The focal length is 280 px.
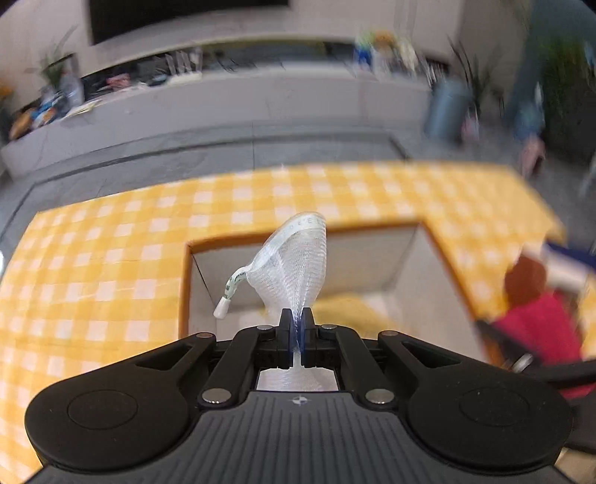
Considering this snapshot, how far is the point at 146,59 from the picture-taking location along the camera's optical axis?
120.8 cm

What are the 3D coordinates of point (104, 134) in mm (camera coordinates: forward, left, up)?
(1293, 1193, 704)

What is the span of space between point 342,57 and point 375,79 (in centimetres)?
31.2

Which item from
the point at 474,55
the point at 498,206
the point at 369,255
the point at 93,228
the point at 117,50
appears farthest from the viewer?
the point at 474,55

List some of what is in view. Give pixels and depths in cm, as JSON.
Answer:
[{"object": "open box", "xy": [372, 229], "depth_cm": 24.1}]

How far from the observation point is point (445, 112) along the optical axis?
133.1cm

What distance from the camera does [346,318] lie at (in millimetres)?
284

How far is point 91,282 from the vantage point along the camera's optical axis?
30.9 centimetres

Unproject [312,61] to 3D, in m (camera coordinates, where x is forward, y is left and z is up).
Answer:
(1.457, -0.083, 1.170)

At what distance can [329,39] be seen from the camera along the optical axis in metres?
1.326

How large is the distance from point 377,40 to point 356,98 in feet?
1.448

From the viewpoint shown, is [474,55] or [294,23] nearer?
[294,23]

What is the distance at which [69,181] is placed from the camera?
3.804ft

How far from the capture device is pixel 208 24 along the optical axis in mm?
1145

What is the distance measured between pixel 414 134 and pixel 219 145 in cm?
112.1

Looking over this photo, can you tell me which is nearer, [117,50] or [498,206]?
[498,206]

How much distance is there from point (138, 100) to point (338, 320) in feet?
5.248

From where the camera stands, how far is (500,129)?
1.832m
